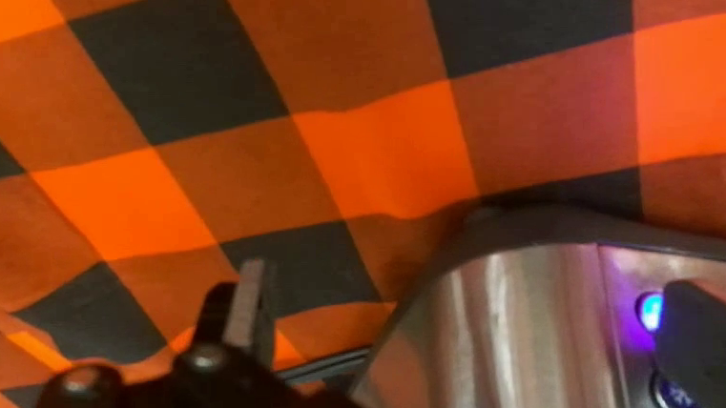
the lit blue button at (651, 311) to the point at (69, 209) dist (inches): 6.1
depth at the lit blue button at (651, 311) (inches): 6.6
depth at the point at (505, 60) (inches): 6.1
